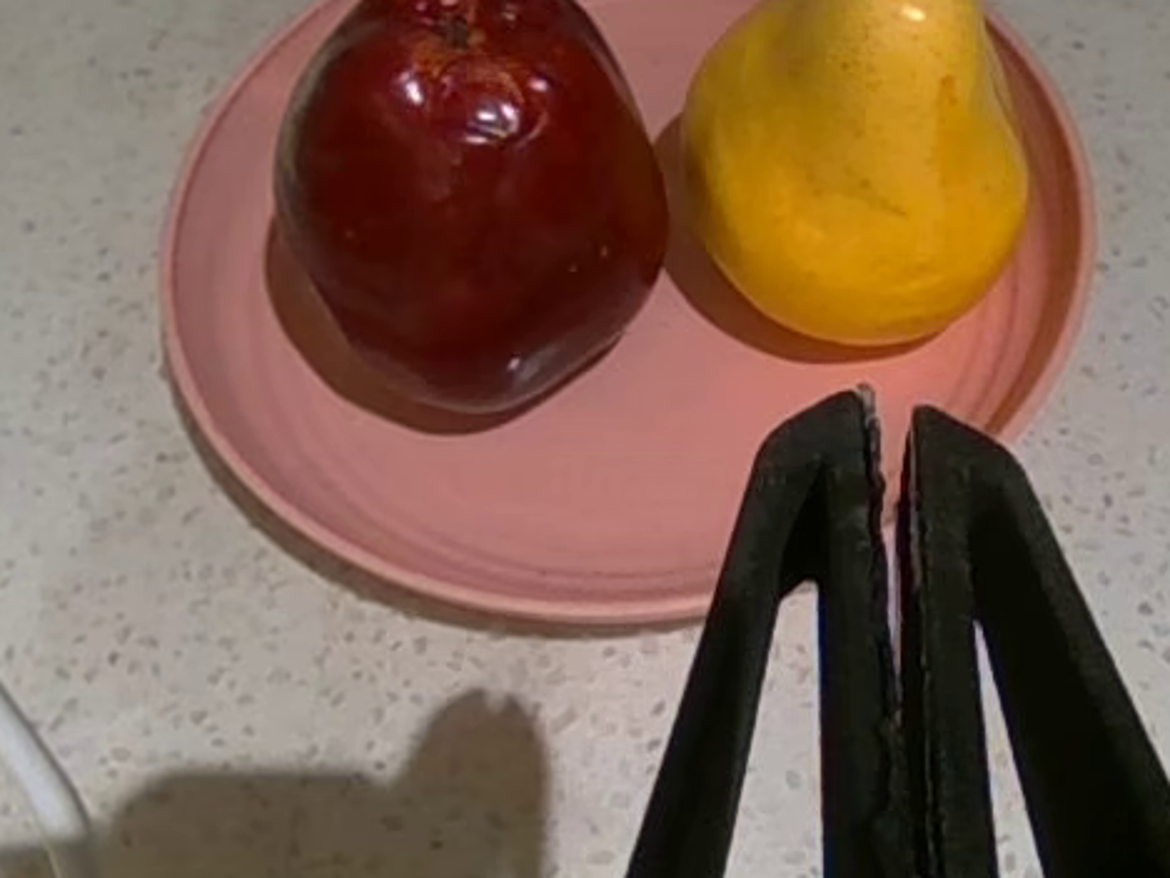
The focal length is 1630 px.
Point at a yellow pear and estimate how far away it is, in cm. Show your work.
Location: (856, 153)
Endpoints: (690, 165), (1008, 116)
Size in the image = sqrt((1008 - 690)^2 + (165 - 116)^2) = 322 px
Real size ≈ 6.5 cm
Depth = focal length * real size / size in the image = 1630 * 6.5 / 322 = 32.9 cm
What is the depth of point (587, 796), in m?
0.303
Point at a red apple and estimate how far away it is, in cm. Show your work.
Location: (467, 170)
Endpoints: (353, 7), (588, 360)
Size in the image = sqrt((588 - 353)^2 + (360 - 7)^2) = 424 px
Real size ≈ 7.7 cm
Depth = focal length * real size / size in the image = 1630 * 7.7 / 424 = 29.6 cm
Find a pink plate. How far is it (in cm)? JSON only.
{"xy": [545, 515], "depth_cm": 33.1}
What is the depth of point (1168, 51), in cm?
38.4
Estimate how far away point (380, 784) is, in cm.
30.5
